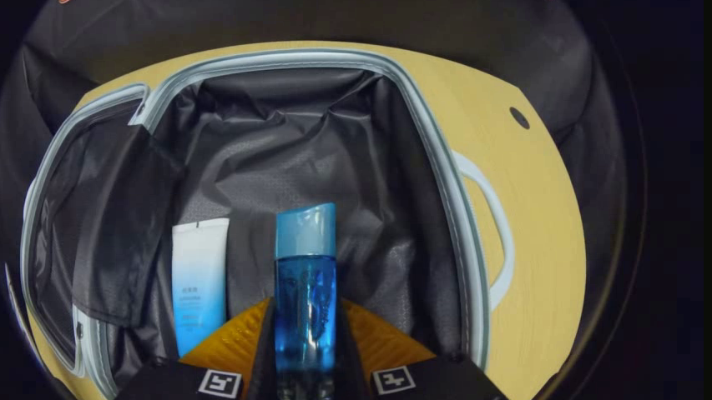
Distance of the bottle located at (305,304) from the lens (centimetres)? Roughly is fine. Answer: 11 cm
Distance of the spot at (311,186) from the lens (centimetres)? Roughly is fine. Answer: 23 cm
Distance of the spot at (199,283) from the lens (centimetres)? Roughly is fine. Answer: 17 cm
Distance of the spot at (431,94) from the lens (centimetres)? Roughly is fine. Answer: 35 cm
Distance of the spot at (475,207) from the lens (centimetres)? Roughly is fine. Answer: 27 cm
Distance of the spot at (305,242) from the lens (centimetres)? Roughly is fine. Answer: 13 cm
